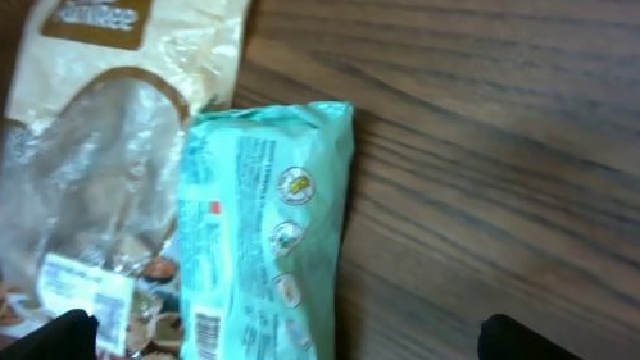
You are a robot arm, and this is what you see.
Question: Discarding the one that sits lower in the picture, which of the brown PanTree pouch at (112, 145) or the teal snack packet at (258, 247) is kept?
Options: the teal snack packet | the brown PanTree pouch
Answer: the brown PanTree pouch

Question: If a text caption were centered exactly between the brown PanTree pouch at (112, 145) and the teal snack packet at (258, 247), on which side of the caption would the brown PanTree pouch at (112, 145) be: right or left?
Options: right | left
Answer: left

Question: To make the brown PanTree pouch at (112, 145)'s bounding box enclose the teal snack packet at (258, 247) as well, do you extend it on the left or right side?
Options: right | left
Answer: right

